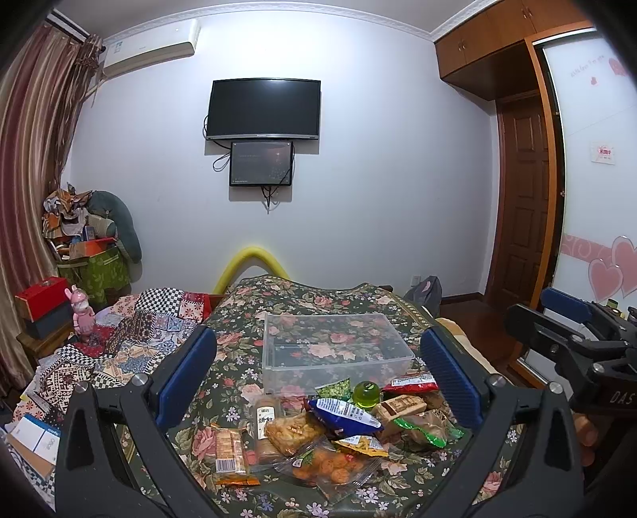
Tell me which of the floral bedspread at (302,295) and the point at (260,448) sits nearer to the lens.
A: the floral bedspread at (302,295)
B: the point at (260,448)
B
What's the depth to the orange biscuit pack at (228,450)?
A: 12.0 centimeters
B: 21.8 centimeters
B
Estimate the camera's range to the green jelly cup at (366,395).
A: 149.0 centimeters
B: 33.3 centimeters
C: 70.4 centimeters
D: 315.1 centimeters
B
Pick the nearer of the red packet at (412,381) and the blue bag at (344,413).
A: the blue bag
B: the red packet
A
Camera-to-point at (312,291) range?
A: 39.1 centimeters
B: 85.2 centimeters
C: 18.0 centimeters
B
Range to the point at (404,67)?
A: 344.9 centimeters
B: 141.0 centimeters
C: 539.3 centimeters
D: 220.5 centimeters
B
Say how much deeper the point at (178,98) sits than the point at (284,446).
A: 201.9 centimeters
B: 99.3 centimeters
B
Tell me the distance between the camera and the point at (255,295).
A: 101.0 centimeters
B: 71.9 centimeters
B
